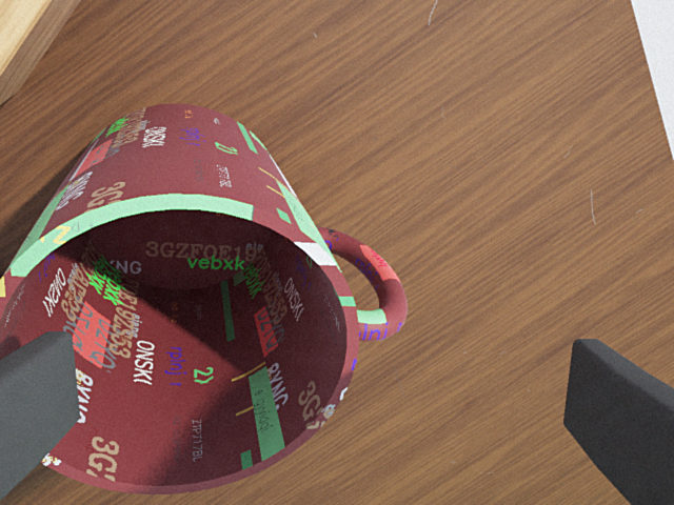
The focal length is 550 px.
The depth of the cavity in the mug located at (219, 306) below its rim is 109 millimetres.
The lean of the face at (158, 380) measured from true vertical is 2°.
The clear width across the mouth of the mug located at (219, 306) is 87 millimetres.
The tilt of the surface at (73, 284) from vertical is 2°.
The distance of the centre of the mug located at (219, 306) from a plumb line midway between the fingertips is 32 millimetres.
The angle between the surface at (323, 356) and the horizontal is 89°.
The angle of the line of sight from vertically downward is 30°.
